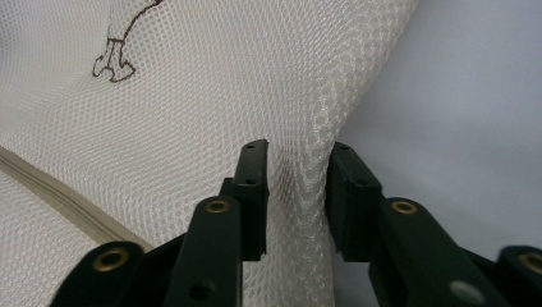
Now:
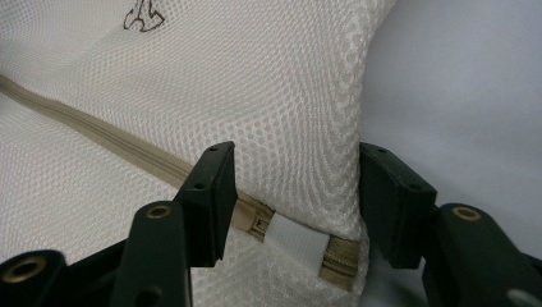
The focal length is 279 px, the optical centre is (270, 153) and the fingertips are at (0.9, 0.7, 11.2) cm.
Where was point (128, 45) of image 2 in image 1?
[96, 96]
